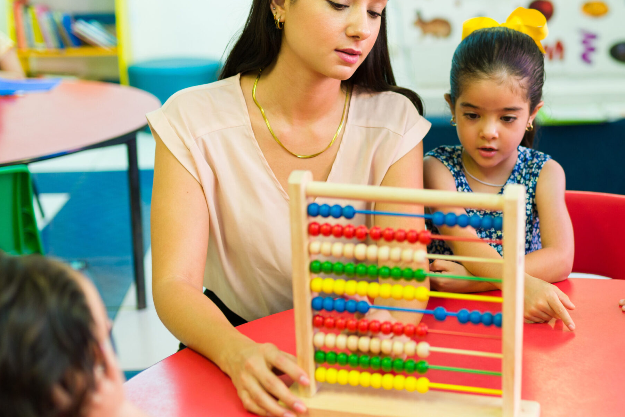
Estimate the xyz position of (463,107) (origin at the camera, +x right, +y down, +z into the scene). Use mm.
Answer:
(366, -246, 1981)

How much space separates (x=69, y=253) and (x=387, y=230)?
3.45 meters

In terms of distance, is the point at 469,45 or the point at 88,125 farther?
the point at 88,125

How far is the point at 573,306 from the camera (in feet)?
4.70

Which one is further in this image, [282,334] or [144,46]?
[144,46]

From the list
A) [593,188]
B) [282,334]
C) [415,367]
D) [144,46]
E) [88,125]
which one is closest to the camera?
[415,367]

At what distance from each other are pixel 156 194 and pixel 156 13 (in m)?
5.08

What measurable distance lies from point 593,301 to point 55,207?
164 inches

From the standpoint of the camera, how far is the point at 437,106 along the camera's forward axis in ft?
17.6

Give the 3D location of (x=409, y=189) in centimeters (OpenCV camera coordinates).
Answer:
(14, -3, 119)

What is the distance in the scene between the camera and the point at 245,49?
1846 millimetres

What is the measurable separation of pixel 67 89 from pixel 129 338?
1.20 meters

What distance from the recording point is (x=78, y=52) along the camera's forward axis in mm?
6319

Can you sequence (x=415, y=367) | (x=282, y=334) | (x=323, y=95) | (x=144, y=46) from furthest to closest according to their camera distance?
1. (x=144, y=46)
2. (x=323, y=95)
3. (x=282, y=334)
4. (x=415, y=367)

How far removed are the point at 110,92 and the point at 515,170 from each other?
2.28 meters

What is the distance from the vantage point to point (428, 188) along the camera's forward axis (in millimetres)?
1995

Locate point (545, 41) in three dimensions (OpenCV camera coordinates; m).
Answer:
(1.47, -1.05, 5.12)

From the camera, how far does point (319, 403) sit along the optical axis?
3.90 ft

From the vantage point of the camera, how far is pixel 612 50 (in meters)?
5.13

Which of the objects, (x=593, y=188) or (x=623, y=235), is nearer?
(x=623, y=235)

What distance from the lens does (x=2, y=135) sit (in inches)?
117

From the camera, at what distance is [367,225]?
1.74 metres

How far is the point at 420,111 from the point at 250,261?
506 mm
